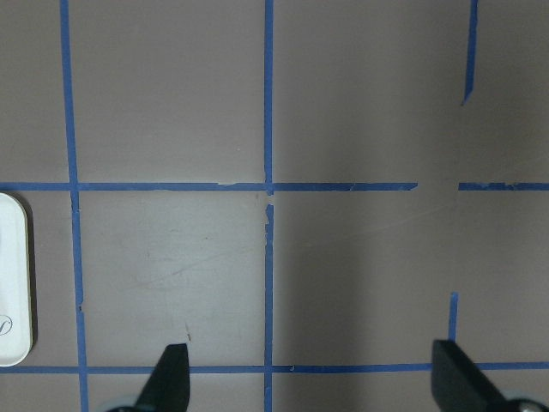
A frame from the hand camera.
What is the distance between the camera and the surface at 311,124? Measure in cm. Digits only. 49
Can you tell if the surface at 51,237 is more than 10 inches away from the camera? yes
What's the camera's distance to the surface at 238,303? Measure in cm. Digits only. 51
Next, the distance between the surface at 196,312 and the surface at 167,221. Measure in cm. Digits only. 12
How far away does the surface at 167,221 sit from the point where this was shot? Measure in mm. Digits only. 497
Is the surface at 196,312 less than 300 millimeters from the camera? no
